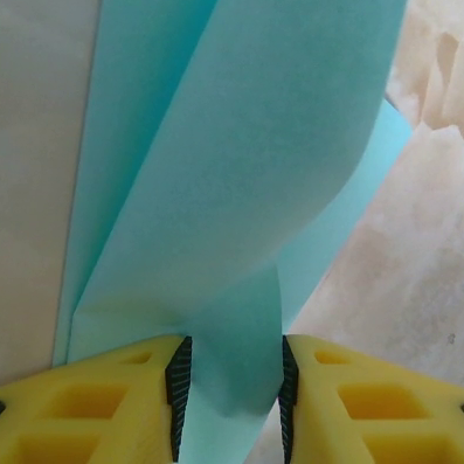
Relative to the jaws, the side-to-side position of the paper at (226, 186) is 0.1 centimeters left.
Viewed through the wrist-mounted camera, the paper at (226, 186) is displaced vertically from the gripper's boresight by 4.2 centimeters up.
